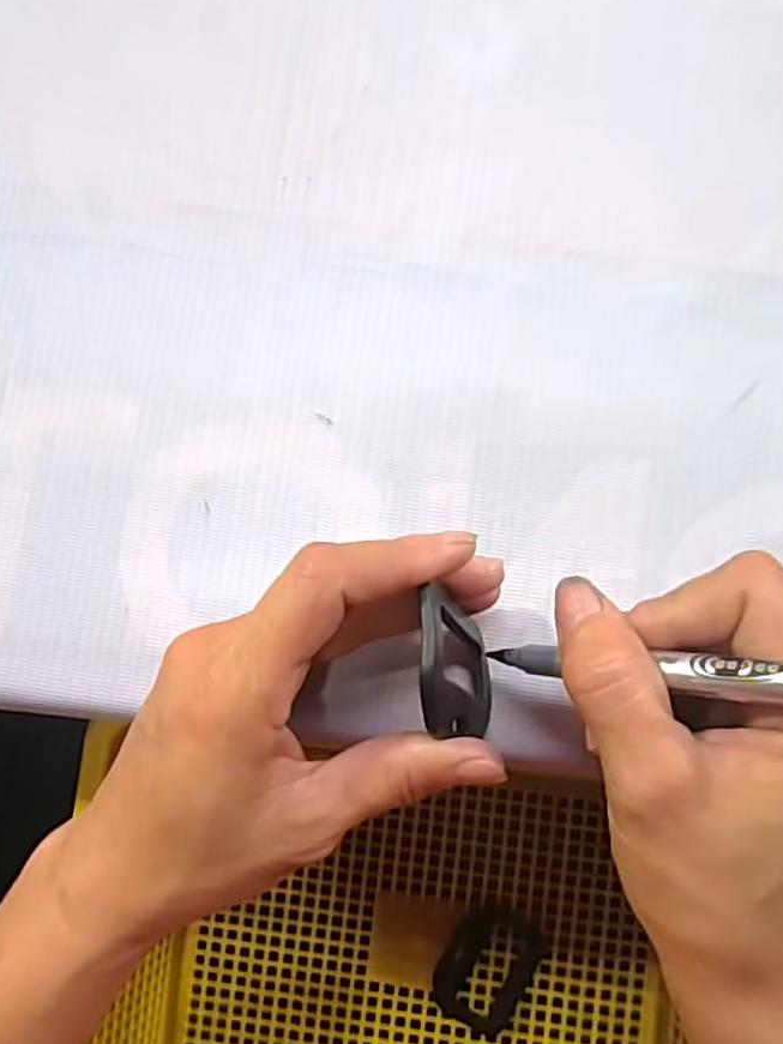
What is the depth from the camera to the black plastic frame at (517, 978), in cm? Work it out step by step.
Edges: (519, 911), (456, 1023)
Real size across the line of sight ≈ 6.6 cm
Size in pixels = √((519 − 456)² + (1023 − 911)²) = 129 px
Focal length ≈ 770 px
Depth = focal length × real size ÷ size in pixels = 770 × 6.6 ÷ 129 = 39.4 cm
